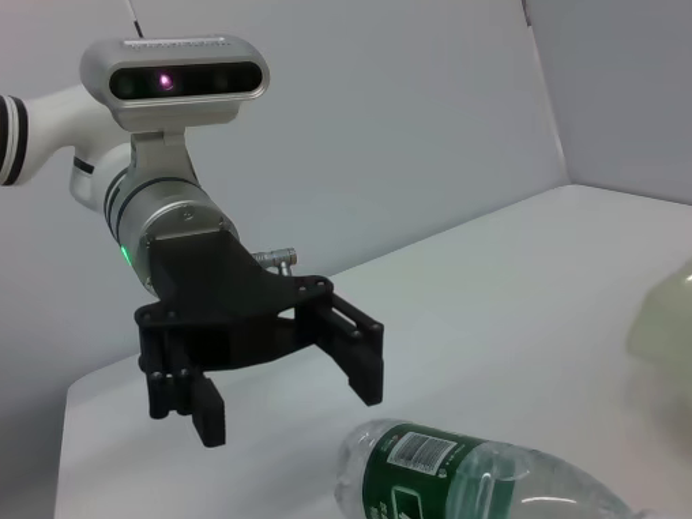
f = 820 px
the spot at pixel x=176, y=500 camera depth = 546 mm
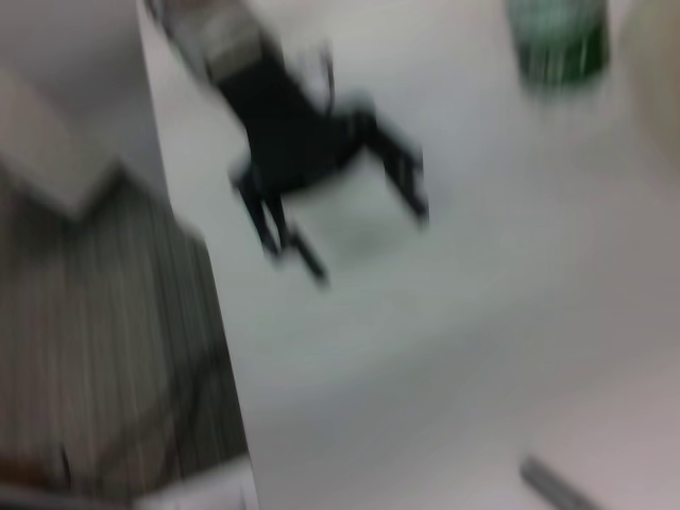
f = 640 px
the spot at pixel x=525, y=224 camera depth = 394 mm
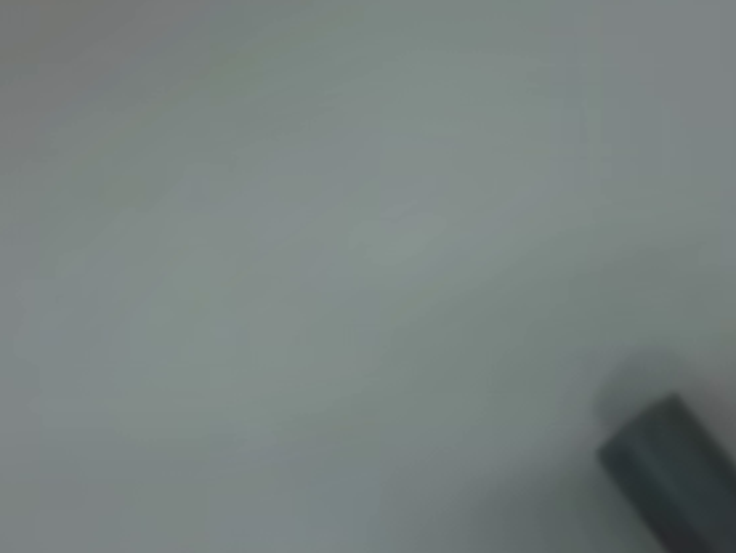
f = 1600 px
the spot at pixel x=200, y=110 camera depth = 203 mm
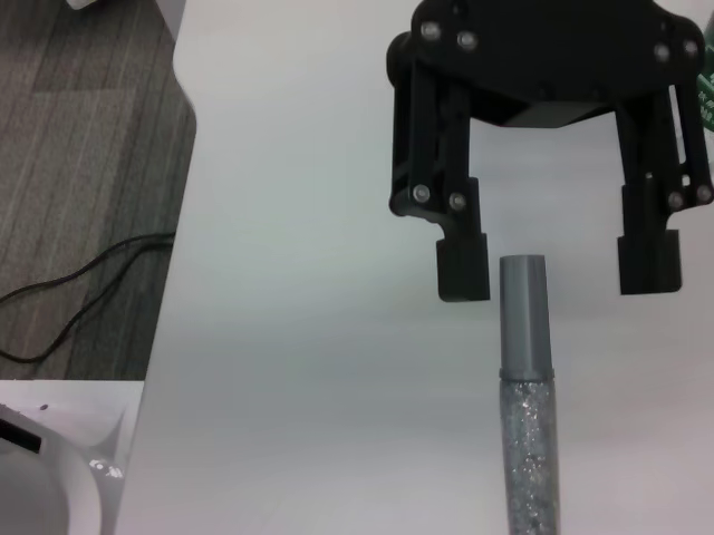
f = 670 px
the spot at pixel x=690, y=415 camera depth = 293 mm
